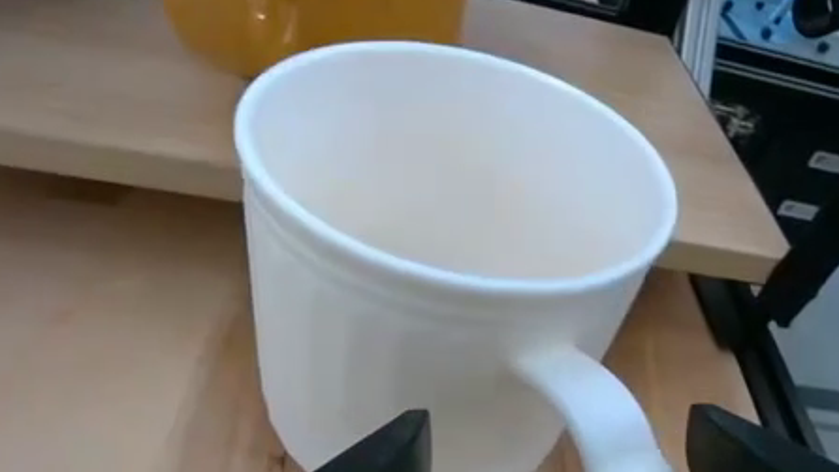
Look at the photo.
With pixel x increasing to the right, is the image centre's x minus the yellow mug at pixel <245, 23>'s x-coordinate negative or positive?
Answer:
positive
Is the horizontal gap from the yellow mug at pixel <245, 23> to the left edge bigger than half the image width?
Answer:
no
